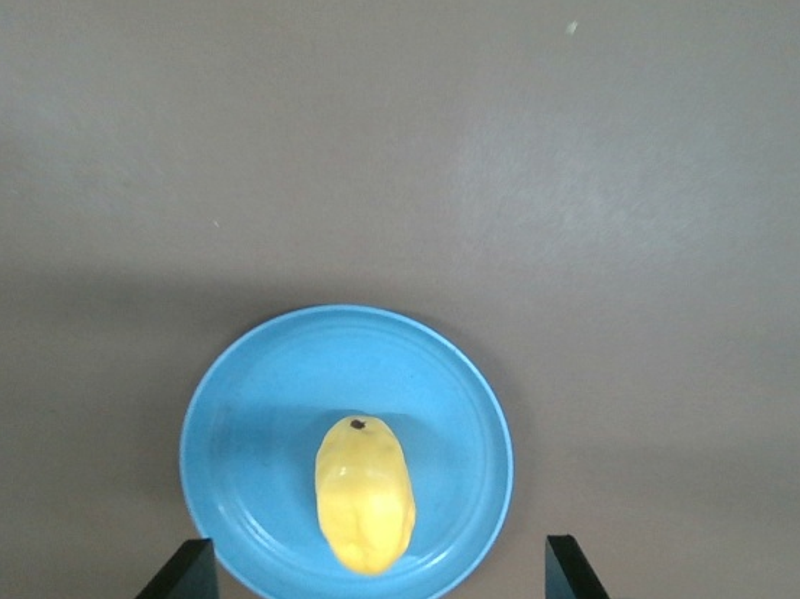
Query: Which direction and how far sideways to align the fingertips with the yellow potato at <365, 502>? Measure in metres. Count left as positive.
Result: 0.015
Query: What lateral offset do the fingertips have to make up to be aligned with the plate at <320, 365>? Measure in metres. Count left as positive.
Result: 0.046
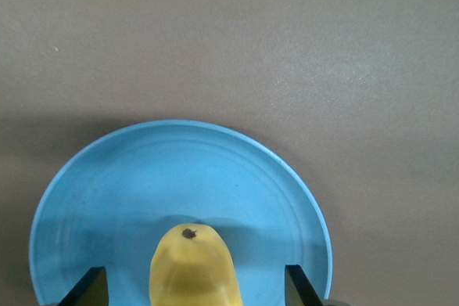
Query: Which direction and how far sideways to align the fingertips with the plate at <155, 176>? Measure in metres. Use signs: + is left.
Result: 0.029
